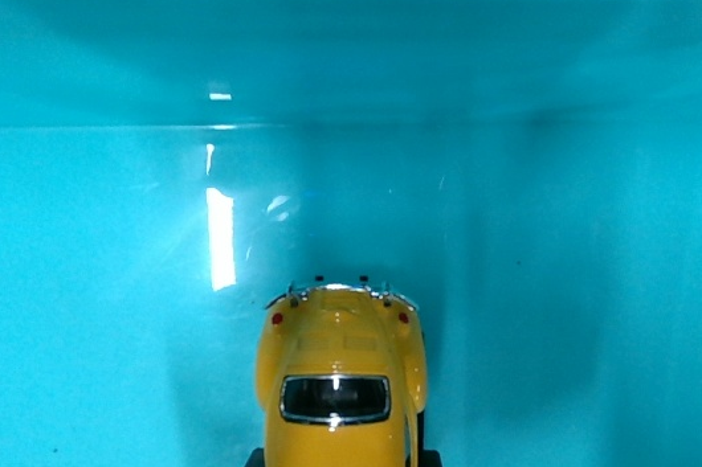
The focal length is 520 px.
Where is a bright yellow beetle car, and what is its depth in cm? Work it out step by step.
Position in the image: (339, 361)
Edges: (265, 440), (417, 440)
Apparent span = 417 - 265 = 152 px
Actual span ≈ 3.8 cm
Distance = focal length * actual span / apparent span = 520 * 3.8 / 152 = 13.0 cm
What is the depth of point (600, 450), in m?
0.190
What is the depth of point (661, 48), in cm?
10.3
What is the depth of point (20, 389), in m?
0.164
